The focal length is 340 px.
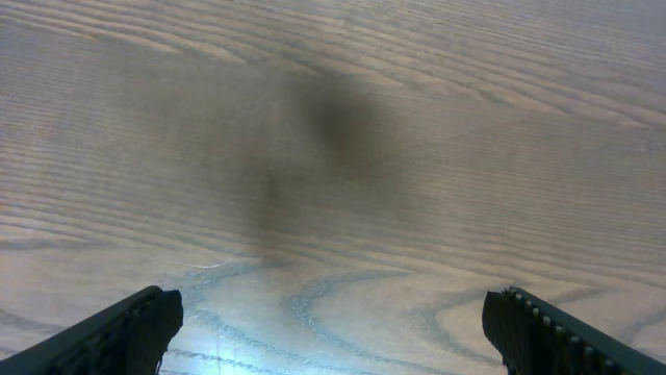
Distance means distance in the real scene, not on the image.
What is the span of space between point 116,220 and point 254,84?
168 millimetres

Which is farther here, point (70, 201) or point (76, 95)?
point (76, 95)

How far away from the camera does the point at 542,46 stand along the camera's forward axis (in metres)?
0.383

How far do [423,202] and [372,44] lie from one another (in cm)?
17.2

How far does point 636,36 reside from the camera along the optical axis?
407mm

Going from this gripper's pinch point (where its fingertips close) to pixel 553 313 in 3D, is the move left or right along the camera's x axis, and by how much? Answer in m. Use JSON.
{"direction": "right", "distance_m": 0.049}

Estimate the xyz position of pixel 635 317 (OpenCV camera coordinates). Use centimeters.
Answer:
(28.5, 12.2, 31.8)

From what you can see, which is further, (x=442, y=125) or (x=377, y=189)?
(x=442, y=125)

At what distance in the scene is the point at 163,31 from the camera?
322 mm

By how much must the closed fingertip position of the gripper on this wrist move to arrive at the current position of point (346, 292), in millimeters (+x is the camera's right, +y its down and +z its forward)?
(9, 54, 192)

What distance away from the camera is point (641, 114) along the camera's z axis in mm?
379

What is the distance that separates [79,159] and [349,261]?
24.4cm

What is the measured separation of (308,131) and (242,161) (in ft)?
0.217

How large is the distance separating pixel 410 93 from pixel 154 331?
31.6 cm

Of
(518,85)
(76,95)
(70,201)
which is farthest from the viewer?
(518,85)

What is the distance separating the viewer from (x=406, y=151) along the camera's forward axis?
1.072 feet

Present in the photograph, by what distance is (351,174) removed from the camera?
313mm

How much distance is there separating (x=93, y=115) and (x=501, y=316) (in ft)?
1.123

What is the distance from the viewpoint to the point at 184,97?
1.012 feet

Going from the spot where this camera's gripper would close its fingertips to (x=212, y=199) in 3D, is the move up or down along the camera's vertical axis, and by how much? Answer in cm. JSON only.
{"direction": "up", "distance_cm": 2.4}

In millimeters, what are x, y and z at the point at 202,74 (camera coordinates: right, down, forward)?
(-126, -107, 316)

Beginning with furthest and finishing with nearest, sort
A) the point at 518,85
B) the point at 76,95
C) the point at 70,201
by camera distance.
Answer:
the point at 518,85 > the point at 76,95 > the point at 70,201

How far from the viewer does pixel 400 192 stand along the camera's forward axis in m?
0.316

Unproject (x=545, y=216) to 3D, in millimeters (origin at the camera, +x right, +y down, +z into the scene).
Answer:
(207, 27, 331)

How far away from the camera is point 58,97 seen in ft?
0.961

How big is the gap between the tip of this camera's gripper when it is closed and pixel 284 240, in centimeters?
20.0
